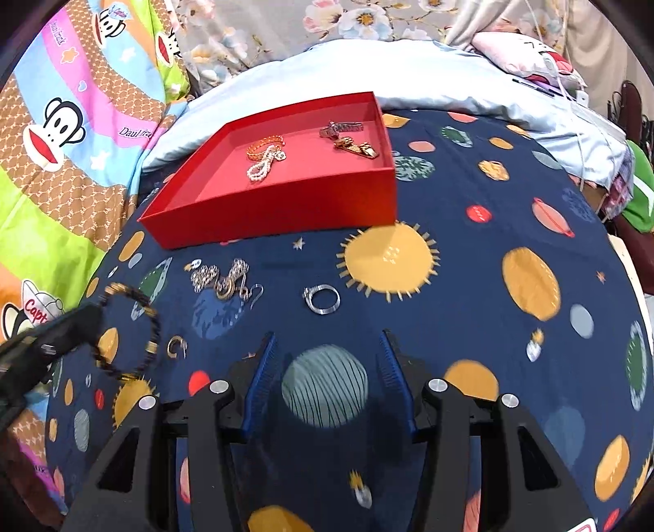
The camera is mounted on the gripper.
1. what depth is the spot at [447, 217] at
I need it in metres. A rough figure will do. Reply in plain English.
I'd say 0.18 metres.
2. Is it the spot at [375, 122] or the spot at [354, 404] that's farther from the camera? Reply in plain English.
Probably the spot at [375, 122].
3. Distance of the spot at [339, 325] from the lens in metres? A rough figure will do. Reply in plain English.
0.15 metres or so.
4. Looking at this photo, what's the depth of the spot at [392, 311] in metres? A rough figure will do. Reply in plain English.
Close to 0.15 metres.
5. Need to know how much deeper the spot at [270, 424] is than the spot at [410, 387]. I need it in metres. A rough figure will do. Reply in plain English.
Looks like 0.05 metres.
6. how far between the spot at [375, 122] and the spot at [447, 217]
I need it in metres. A rough figure will do. Reply in plain English.
They're about 0.21 metres apart.
